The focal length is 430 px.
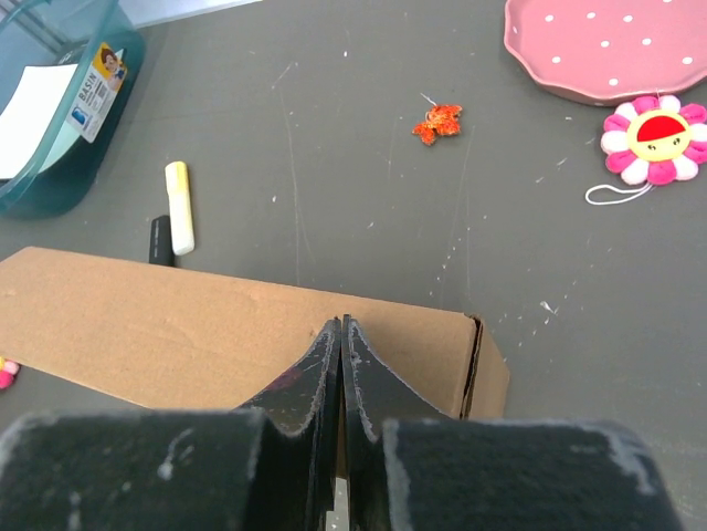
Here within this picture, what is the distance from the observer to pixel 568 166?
342 millimetres

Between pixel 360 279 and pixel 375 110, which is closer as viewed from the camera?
pixel 360 279

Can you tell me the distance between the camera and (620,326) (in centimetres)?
29.0

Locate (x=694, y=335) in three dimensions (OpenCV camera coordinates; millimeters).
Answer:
(218, 42, 273)

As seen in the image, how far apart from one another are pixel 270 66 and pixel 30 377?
447mm

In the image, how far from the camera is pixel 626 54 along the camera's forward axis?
0.35 meters

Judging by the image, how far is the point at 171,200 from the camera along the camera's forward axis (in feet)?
1.55

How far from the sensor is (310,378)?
0.09m

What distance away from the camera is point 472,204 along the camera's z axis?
0.36 meters

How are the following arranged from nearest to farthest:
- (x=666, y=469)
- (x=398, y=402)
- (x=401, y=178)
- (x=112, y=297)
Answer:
(x=398, y=402) < (x=112, y=297) < (x=666, y=469) < (x=401, y=178)

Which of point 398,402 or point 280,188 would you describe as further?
point 280,188

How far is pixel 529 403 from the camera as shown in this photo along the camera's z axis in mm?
293

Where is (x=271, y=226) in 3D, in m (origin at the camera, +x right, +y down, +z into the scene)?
(-0.081, -0.042, 0.428)

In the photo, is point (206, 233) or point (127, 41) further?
point (127, 41)

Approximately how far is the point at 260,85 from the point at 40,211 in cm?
32.0

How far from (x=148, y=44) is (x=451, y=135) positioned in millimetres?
509

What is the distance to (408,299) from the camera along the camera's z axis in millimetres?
351

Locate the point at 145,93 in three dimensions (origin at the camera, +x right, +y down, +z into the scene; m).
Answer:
(-0.287, -0.242, 0.591)

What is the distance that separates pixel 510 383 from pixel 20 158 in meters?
0.66

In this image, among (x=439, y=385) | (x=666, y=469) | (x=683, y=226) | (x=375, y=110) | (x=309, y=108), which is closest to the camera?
(x=439, y=385)

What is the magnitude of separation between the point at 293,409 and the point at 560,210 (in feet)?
1.03

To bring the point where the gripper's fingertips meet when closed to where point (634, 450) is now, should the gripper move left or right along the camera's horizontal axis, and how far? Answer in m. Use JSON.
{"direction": "right", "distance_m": 0.025}

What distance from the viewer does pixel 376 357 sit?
107mm

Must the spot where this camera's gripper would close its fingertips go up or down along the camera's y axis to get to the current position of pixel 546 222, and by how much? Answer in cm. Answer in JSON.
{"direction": "up", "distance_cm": 5.6}

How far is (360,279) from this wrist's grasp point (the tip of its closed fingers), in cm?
22.4

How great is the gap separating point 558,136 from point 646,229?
0.337 feet

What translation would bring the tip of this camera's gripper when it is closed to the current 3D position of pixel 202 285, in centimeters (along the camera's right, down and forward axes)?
(-6.1, -1.3, 3.6)
